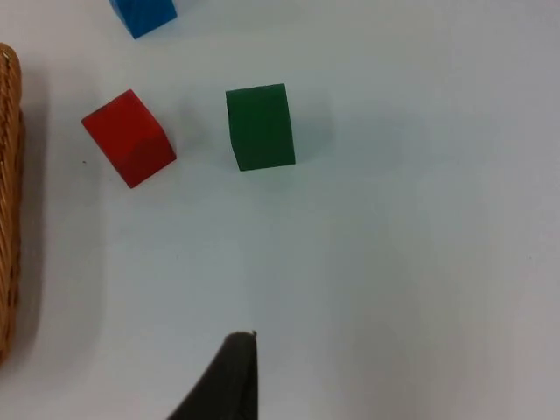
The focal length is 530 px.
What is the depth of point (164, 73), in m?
0.51
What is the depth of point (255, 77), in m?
0.50
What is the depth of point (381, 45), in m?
0.50
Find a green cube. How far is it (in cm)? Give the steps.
Position in the image: (259, 124)
Edges: (254, 86), (265, 167)
Apparent size = √((265 - 254)² + (167 - 86)²) = 82 px
True size ≈ 6.8 cm
Depth = focal length × true size / apparent size = 530 × 6.8 / 82 = 44.0 cm
